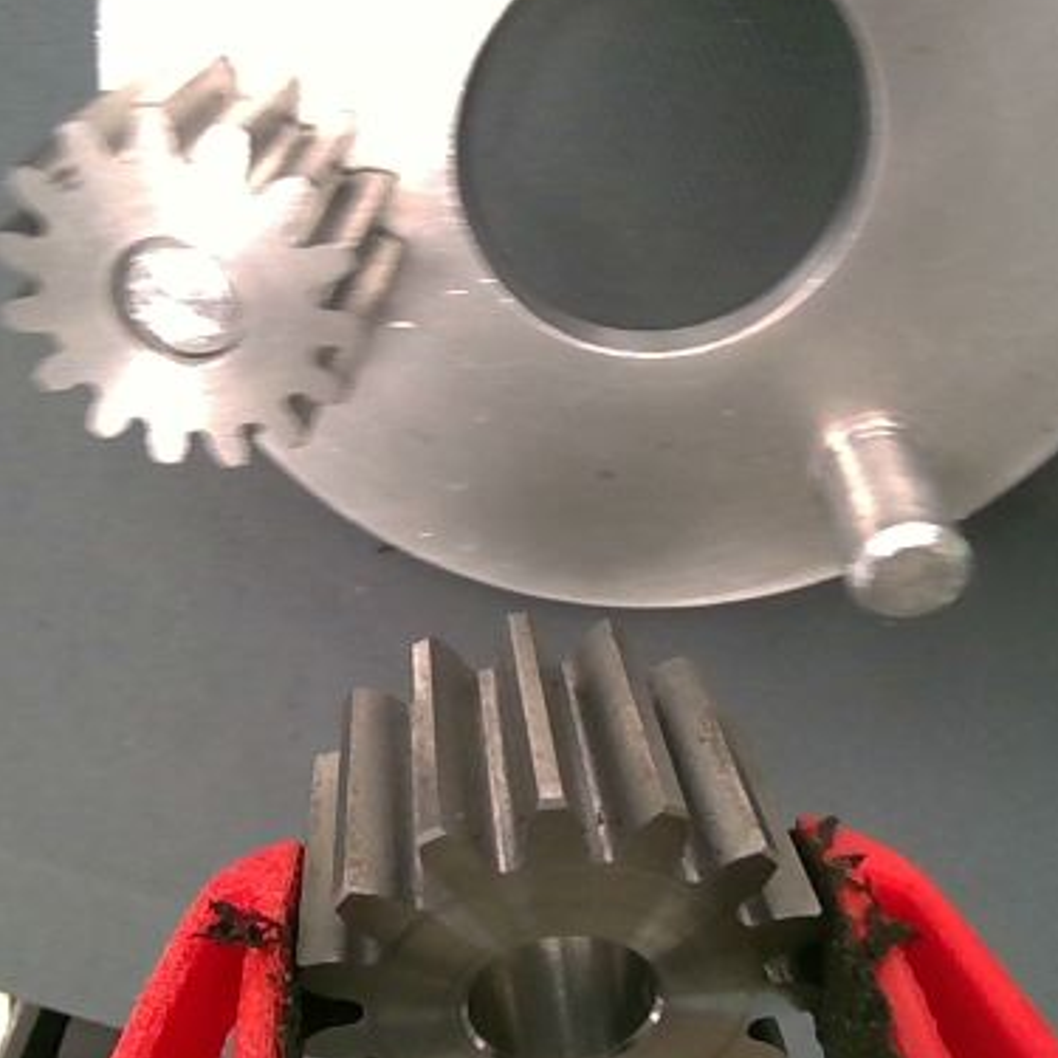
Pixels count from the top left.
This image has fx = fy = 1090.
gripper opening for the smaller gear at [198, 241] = 3.9 cm.
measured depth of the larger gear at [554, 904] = 8.1 cm.
